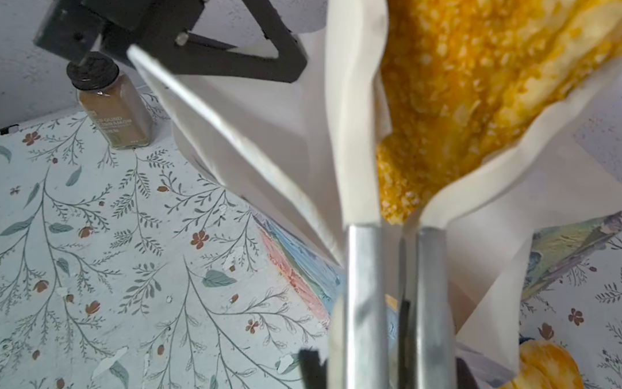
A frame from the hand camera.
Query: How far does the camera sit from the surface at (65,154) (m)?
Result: About 0.530 m from the camera.
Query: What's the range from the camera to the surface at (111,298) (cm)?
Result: I'd estimate 43.6 cm.
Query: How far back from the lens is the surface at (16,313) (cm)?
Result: That's 43.8 cm.
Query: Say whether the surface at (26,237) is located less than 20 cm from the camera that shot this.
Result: Nope
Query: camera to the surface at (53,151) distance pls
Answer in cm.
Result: Maybe 53.2 cm.
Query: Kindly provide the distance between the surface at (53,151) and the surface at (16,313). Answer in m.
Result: About 0.181 m.
